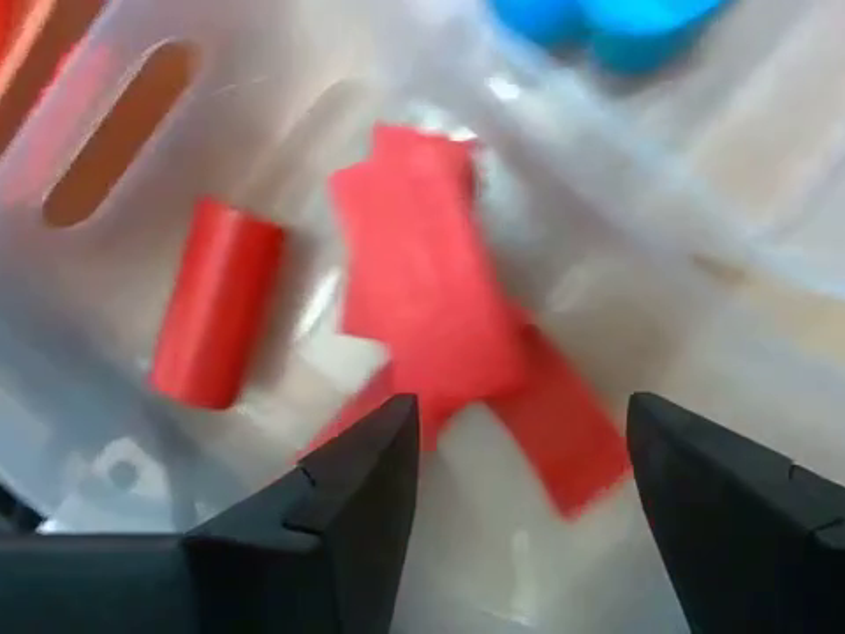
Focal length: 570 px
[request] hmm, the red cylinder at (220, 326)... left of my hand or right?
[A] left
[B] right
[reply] A
